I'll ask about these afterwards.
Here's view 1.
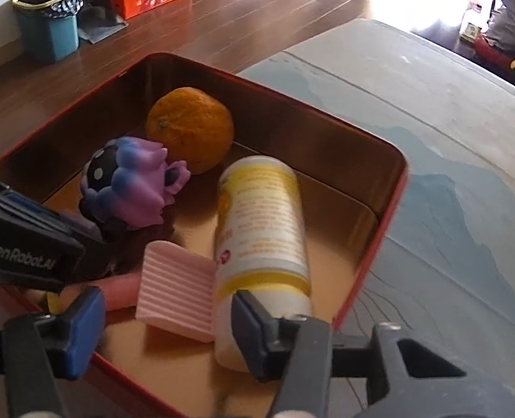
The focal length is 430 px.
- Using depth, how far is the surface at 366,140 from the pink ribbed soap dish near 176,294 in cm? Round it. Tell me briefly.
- Approximately 14 cm.
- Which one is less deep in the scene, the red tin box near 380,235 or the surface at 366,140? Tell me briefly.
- The red tin box near 380,235 sits closer.
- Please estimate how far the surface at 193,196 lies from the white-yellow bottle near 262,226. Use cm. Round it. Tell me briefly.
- About 8 cm.
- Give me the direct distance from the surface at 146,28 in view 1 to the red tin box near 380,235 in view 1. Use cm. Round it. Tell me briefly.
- Approximately 198 cm.
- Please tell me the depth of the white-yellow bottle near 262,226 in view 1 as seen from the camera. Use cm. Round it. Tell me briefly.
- I'd say 20 cm.
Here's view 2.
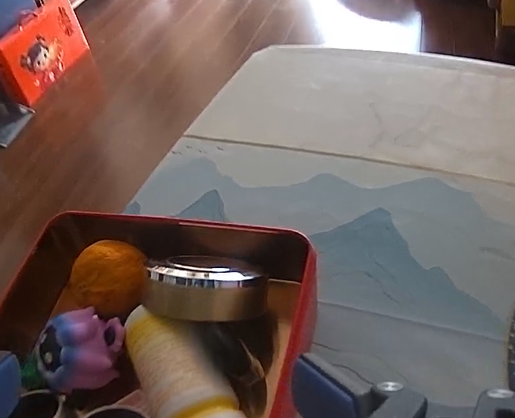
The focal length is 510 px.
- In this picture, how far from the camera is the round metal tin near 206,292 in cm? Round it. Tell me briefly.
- Roughly 27 cm from the viewpoint.
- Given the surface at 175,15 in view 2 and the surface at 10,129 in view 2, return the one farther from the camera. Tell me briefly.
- The surface at 175,15 in view 2 is the farther one.
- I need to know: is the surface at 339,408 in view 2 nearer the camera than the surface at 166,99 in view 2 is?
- Yes.
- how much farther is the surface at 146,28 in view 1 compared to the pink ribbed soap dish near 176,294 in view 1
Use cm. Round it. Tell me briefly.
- Approximately 169 cm.
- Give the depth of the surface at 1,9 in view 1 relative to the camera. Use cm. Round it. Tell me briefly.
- 143 cm or so.
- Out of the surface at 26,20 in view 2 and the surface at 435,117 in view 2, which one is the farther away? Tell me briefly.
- I think the surface at 26,20 in view 2.
